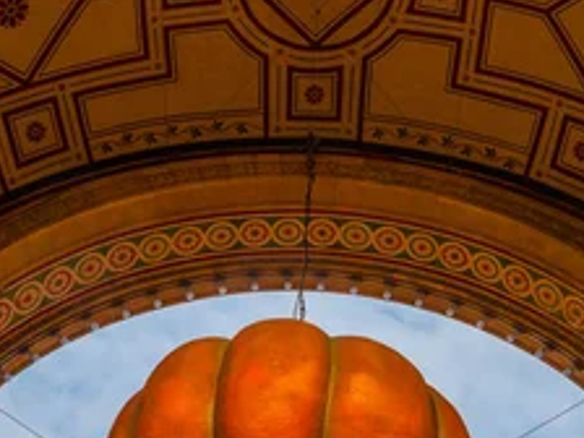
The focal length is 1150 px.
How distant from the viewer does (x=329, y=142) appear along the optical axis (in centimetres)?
800

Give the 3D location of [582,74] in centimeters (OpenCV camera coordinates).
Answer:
(186, -92, 728)

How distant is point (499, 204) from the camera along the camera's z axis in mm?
7641

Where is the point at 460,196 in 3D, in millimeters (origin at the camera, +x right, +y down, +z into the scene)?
(1126, -149, 7684)

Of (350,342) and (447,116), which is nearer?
(350,342)

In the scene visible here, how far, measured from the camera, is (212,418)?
4317 millimetres

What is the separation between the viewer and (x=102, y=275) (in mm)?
7789

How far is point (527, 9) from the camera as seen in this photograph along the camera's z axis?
7106 millimetres

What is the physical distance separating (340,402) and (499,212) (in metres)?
3.62

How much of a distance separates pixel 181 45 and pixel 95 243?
1426 mm

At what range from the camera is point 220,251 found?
8.01 meters

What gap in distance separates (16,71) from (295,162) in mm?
1940

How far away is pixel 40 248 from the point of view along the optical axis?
748 cm

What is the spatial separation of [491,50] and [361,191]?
1294 millimetres

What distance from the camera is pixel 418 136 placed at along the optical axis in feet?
25.9

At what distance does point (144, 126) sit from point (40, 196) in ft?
2.73

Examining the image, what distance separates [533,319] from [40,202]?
11.0ft

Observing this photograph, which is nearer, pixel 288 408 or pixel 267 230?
pixel 288 408

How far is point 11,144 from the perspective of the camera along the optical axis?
24.7 feet

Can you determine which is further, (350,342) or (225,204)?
(225,204)

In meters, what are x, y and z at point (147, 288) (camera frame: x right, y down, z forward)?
(-0.98, 0.47, 7.91)
